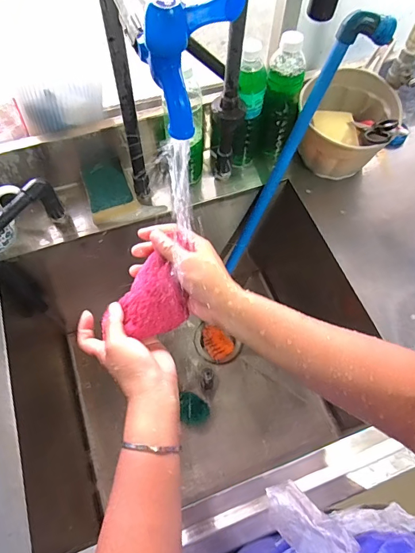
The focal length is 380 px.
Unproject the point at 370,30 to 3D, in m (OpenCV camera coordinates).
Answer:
(0.219, -0.331, 0.510)

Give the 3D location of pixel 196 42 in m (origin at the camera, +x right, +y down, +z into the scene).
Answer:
(-0.019, -0.407, 0.660)

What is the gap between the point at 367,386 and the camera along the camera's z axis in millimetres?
346

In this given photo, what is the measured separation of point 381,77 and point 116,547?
0.753 metres

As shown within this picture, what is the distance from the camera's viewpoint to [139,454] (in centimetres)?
35.3

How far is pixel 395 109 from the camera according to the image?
64.1cm

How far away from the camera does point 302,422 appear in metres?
0.823

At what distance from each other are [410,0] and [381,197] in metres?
0.400

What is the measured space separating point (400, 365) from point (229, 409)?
575mm

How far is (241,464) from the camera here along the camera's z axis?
31.73 inches

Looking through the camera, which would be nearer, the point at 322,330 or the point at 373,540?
the point at 373,540

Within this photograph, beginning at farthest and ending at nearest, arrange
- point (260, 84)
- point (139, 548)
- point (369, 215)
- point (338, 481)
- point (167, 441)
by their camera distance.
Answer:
1. point (369, 215)
2. point (260, 84)
3. point (338, 481)
4. point (167, 441)
5. point (139, 548)

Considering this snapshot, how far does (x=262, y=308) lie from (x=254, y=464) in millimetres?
556

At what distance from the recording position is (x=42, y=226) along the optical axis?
677mm

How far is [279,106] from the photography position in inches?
24.41

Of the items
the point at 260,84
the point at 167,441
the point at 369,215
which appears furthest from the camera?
the point at 369,215

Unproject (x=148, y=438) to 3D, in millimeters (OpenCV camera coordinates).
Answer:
(-56, 154, 360)

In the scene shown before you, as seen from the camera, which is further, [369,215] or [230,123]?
[369,215]

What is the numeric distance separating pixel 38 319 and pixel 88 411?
236mm

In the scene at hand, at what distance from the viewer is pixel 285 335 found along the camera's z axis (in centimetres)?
37.9

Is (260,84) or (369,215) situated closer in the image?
(260,84)

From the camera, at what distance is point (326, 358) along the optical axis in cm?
36.4

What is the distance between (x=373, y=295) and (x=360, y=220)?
145mm
